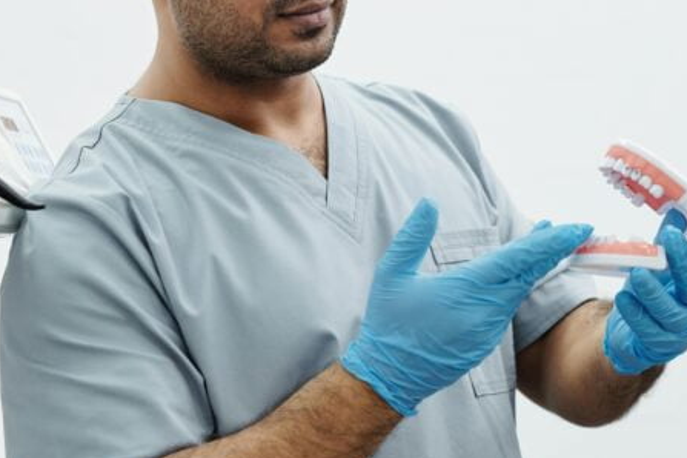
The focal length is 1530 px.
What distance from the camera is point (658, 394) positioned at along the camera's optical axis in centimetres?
266

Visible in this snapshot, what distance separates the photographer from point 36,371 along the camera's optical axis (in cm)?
148

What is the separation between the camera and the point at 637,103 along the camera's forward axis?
8.87ft

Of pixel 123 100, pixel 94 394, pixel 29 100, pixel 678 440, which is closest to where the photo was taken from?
pixel 94 394

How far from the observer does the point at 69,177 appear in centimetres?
159

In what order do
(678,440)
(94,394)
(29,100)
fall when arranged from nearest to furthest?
(94,394) < (678,440) < (29,100)

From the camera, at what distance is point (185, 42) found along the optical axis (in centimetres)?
166

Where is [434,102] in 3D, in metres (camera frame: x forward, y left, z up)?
(1.85, -0.11, 0.15)

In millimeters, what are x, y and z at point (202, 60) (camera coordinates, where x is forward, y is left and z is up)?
(1656, 149, 179)

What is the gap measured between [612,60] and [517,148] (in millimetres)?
240

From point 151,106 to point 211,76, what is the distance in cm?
7

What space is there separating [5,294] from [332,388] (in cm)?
34

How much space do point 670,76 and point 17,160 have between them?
4.73ft

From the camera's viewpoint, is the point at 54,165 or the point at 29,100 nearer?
the point at 54,165

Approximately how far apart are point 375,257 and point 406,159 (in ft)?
0.50

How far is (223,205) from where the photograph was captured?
1.60 m

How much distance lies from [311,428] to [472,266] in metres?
0.22

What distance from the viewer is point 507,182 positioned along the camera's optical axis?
2.83 m

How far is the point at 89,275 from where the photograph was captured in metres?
1.49

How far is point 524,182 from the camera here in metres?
2.80

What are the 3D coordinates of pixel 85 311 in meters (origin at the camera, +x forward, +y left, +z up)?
(1.48, 0.24, -0.08)

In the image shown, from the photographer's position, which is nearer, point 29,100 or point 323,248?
point 323,248

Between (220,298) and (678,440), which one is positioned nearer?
(220,298)
